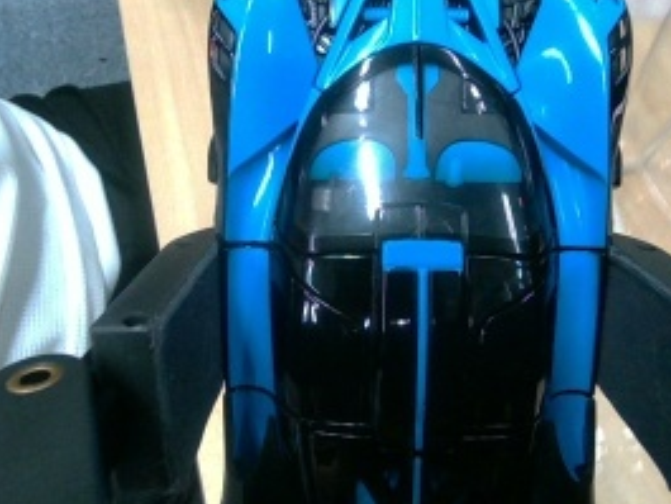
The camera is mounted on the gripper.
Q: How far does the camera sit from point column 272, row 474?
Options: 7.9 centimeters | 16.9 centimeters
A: 7.9 centimeters
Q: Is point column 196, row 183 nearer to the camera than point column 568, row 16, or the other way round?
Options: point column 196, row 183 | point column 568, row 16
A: point column 568, row 16
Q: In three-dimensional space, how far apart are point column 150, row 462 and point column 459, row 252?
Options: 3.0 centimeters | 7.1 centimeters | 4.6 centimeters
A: 4.6 centimeters
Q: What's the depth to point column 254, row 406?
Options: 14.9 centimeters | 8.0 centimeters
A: 8.0 centimeters
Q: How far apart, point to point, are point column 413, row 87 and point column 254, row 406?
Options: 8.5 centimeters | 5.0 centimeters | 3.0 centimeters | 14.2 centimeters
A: 5.0 centimeters
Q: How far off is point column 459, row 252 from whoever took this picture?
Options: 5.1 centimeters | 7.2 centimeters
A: 7.2 centimeters
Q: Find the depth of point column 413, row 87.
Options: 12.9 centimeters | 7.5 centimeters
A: 7.5 centimeters
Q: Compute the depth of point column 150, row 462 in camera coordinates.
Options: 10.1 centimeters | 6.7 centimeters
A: 6.7 centimeters
